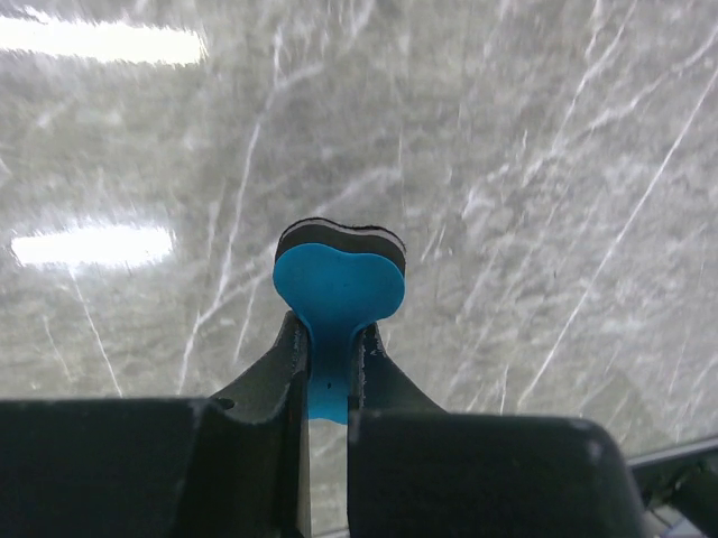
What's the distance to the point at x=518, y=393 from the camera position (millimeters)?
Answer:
approximately 384 millimeters
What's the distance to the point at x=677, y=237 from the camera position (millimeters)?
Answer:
approximately 369 millimeters
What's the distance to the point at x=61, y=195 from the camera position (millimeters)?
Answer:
approximately 224 millimeters
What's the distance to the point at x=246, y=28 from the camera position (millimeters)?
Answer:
approximately 220 millimeters
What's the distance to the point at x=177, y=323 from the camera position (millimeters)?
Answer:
approximately 268 millimeters
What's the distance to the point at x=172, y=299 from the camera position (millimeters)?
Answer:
approximately 262 millimeters
